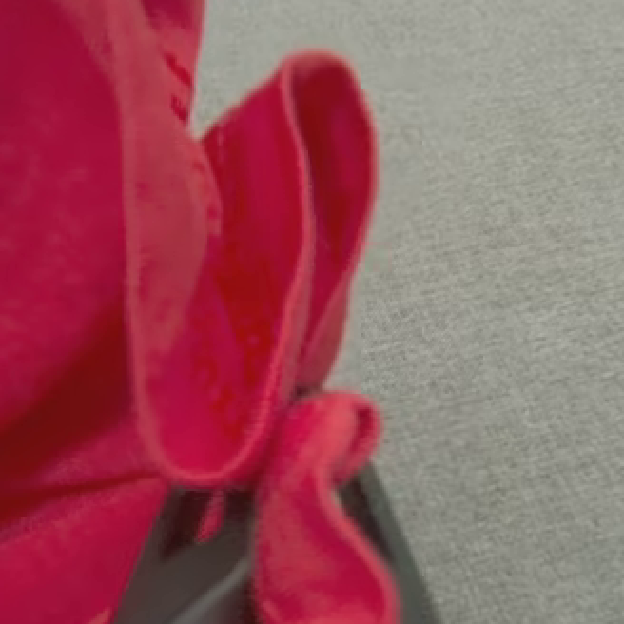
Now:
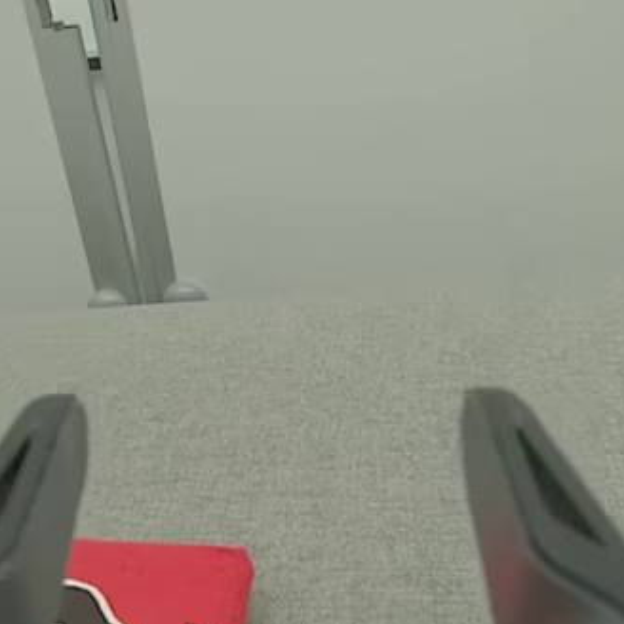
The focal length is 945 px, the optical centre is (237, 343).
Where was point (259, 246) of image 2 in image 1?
out of view
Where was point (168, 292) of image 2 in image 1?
out of view
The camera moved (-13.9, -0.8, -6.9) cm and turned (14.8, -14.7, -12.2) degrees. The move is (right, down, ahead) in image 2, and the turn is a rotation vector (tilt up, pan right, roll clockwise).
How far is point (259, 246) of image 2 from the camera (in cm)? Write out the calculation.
In image 1: out of view, so can't triangulate
Depth by eye ≈ 82.2 cm
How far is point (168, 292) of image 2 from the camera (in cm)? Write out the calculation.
In image 1: out of view, so can't triangulate
Depth by eye ≈ 85.7 cm
